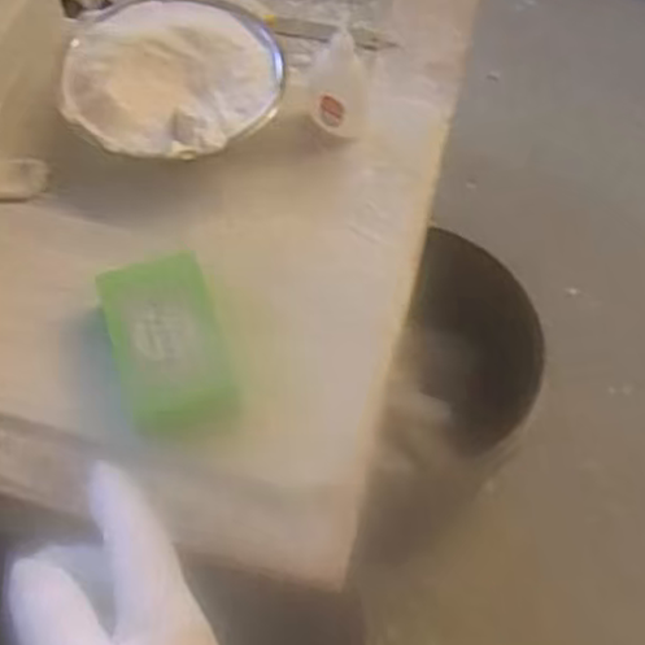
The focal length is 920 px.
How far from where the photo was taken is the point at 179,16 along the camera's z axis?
1.994ft

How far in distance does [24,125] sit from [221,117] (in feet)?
0.45

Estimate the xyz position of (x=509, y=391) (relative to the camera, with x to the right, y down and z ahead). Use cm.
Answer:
(22.4, 7.9, 111.8)

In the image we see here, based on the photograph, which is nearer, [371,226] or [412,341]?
[371,226]

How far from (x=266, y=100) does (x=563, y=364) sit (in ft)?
3.16

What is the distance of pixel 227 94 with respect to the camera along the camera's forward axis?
0.59 meters

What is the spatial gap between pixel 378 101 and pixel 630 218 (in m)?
1.06

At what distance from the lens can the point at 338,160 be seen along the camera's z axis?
1.983 feet

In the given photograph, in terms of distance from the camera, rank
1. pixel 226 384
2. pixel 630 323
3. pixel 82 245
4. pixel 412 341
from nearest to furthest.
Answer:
pixel 226 384
pixel 82 245
pixel 412 341
pixel 630 323

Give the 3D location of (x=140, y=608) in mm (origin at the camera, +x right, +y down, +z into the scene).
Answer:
(-71, 110, 376)

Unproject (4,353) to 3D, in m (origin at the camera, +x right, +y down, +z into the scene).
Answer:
(-0.181, 0.016, 0.530)

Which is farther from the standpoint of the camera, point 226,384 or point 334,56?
point 334,56

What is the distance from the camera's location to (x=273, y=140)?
2.018ft

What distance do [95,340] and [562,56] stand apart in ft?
4.71

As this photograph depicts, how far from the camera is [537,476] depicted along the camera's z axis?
4.412ft

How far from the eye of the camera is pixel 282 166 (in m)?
0.60

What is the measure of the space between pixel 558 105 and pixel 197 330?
54.28 inches

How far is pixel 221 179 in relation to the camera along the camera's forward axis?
1.963 ft

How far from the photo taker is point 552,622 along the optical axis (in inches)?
50.35

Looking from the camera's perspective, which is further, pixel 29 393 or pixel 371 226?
pixel 371 226

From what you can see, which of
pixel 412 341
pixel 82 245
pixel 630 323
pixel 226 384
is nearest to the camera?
pixel 226 384

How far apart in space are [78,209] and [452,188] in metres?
1.05

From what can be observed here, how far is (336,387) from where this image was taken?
537 mm
